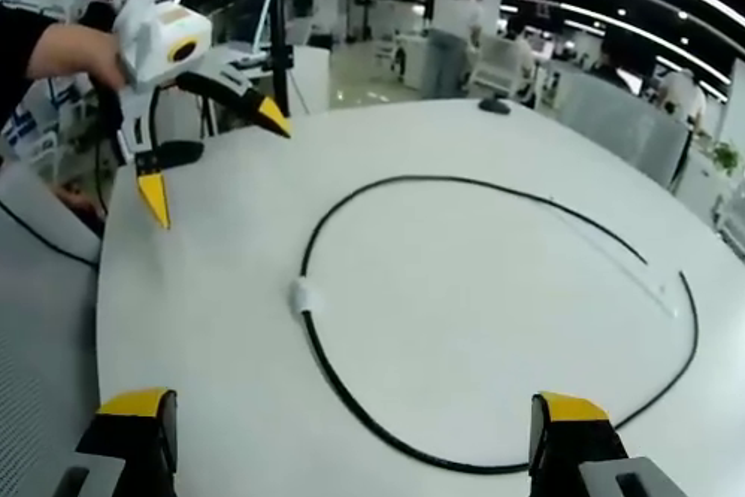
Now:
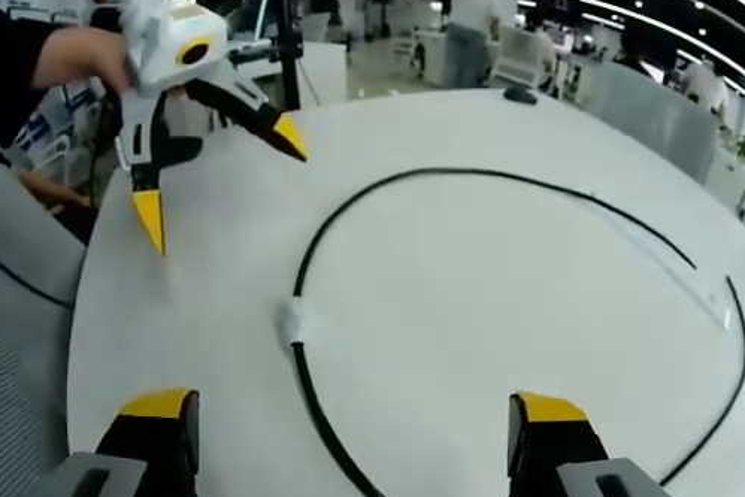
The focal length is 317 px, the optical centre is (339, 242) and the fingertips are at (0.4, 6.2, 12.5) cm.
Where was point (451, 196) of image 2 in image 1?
[429, 200]
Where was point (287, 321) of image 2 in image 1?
[296, 295]
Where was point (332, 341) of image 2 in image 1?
[333, 311]
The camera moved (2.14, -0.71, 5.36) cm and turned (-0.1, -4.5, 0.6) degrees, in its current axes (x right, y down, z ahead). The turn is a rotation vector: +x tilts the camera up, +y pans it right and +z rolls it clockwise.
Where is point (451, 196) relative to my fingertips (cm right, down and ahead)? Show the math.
Match in image 1: (429, 200)
Lens distortion: small
With the camera's turn undone = (429, 200) rotated by (0.1, 4.5, -0.6) degrees = (456, 197)
Shift in x = 456 - 451 = 5 px, too small to triangulate
Depth by eye ~ 32.7 cm
Right of the camera ~ 12.1 cm
Down from the camera ~ -5.0 cm
From the fingertips = (right, down, depth) - fingertips = (12.1, -5.0, 32.7) - (0.4, 6.2, 12.5) = (11.7, -11.2, 20.2) cm
Would the fingertips close on that exact spot? no
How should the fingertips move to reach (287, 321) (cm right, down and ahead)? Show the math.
Match in image 1: (296, 295)
Lens distortion: small
With the camera's turn undone = (296, 295) rotated by (0.1, 4.5, -0.6) degrees = (322, 294)
Shift in x = 322 - 287 = 35 px
Pixels from centre = 322 - 339 = -17 px
Depth = (focal length * move right - pixels from centre * move ahead) / shift = (317 * 2.14 - (-17) * 5.36) / 35 = (678.38 - (-91.12)) / 35 = 769.5 / 35 = 22.0 cm
Right of the camera ~ -3.8 cm
Down from the camera ~ 5.7 cm
From the fingertips = (right, down, depth) - fingertips = (-3.8, 5.7, 22.0) - (0.4, 6.2, 12.5) = (-4.2, -0.5, 9.5) cm
Would the fingertips close on that exact spot? no
